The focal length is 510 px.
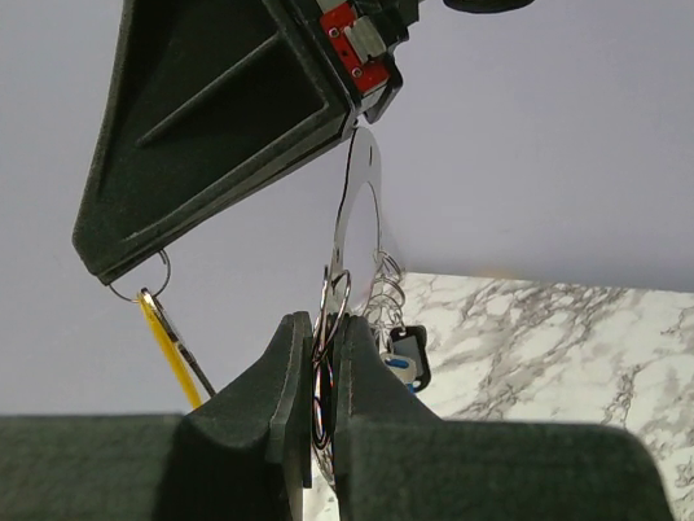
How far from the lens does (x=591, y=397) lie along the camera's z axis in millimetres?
541

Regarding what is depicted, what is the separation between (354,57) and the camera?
117 millimetres

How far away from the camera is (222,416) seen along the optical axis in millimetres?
76

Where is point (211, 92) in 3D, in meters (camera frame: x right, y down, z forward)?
(-0.035, -0.043, 0.131)

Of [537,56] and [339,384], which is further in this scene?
[537,56]

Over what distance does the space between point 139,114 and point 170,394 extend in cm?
67.5

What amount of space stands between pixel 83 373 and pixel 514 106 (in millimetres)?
683

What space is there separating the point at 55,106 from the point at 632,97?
70.1 centimetres

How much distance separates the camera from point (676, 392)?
503 millimetres

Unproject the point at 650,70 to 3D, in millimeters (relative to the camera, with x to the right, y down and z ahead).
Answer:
(345, -216, 568)

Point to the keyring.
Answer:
(360, 213)

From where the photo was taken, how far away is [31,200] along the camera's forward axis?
61.5 cm

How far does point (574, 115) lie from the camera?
25.71 inches

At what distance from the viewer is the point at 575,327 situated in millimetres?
655

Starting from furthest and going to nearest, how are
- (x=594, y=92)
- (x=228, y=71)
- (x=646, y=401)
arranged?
(x=594, y=92), (x=646, y=401), (x=228, y=71)

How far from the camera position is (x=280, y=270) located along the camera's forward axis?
0.85 m

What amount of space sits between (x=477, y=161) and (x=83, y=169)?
0.56 m

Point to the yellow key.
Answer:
(172, 344)

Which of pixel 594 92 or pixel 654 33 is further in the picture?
pixel 594 92
